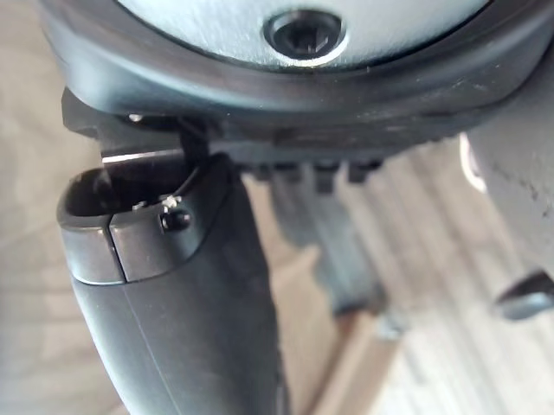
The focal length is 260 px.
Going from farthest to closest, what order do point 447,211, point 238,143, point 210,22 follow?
point 447,211 > point 238,143 > point 210,22

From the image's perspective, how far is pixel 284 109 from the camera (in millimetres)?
49

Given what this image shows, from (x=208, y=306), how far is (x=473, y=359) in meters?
0.878

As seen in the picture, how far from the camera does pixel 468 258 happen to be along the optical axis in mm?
612

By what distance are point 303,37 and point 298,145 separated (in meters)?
0.028

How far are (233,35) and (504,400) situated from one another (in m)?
1.005

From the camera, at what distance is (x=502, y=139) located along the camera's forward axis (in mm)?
90

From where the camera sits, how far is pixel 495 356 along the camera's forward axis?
0.647m

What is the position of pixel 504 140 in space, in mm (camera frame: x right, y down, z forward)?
(77, -25, 90)

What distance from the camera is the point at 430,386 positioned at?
2.393ft

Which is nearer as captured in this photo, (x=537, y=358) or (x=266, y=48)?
(x=266, y=48)

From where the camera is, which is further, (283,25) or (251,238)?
(251,238)

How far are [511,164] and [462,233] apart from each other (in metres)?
0.612

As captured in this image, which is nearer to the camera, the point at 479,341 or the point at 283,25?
the point at 283,25

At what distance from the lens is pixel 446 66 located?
45mm

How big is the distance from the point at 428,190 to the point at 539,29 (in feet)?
2.109

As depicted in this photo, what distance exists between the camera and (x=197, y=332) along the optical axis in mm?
55

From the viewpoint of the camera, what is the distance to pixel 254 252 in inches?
2.73

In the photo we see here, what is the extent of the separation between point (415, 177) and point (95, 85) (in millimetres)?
665

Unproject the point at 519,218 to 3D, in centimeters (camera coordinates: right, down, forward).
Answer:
(9.6, 0.3, 10.5)

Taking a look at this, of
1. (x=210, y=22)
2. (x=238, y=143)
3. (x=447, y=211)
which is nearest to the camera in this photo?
(x=210, y=22)

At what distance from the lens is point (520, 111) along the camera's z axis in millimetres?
80

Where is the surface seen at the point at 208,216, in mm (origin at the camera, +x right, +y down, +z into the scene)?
(-16, 1, 57)
